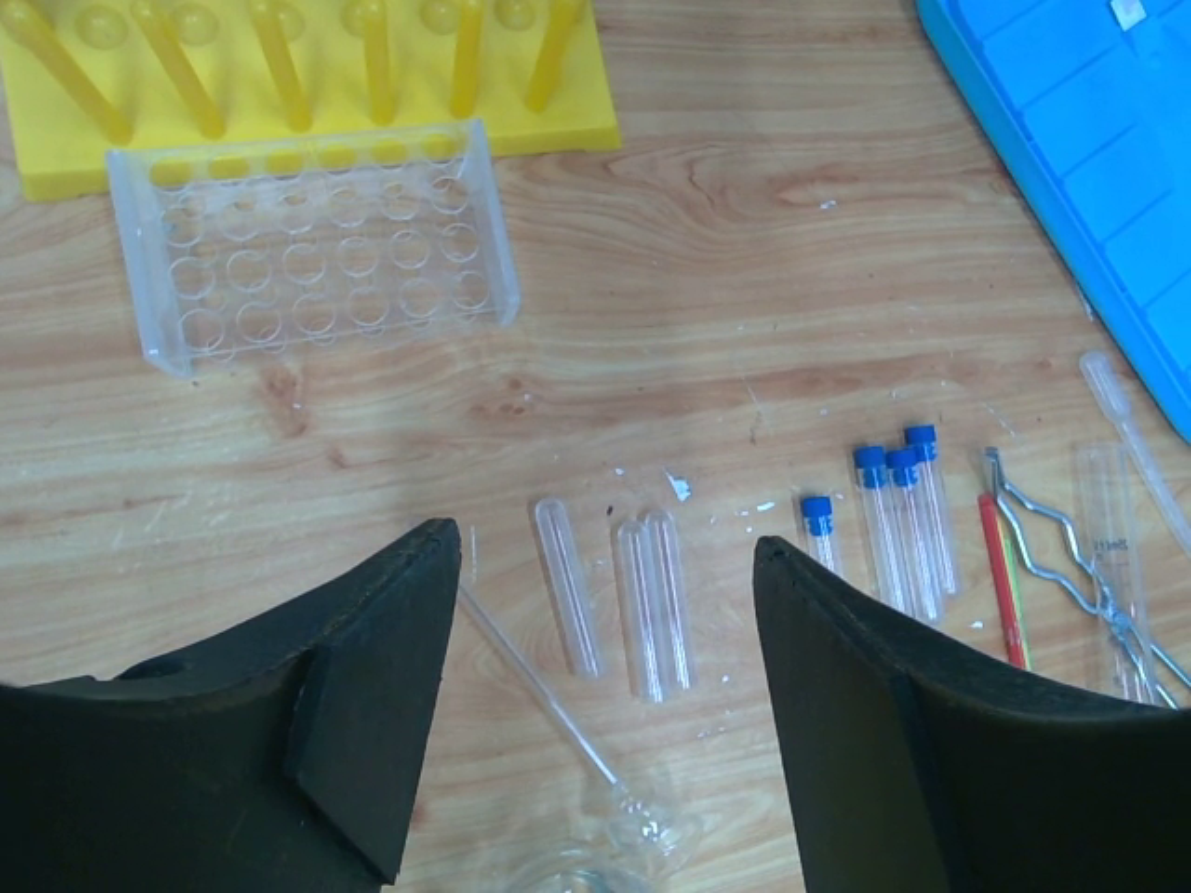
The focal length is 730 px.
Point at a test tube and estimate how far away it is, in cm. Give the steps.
Pixel: (920, 436)
Edges: (919, 424), (947, 593)
Apparent size = √((947 − 919)² + (593 − 424)²) = 171 px
Actual size ≈ 8.3 cm
Depth = focal length × actual size ÷ apparent size = 730 × 8.3 ÷ 171 = 35.4 cm
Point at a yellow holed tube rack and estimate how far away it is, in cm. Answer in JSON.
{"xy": [77, 75], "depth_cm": 23.1}
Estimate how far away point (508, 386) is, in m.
0.310
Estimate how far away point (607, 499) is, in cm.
31.5
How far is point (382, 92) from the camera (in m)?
0.272
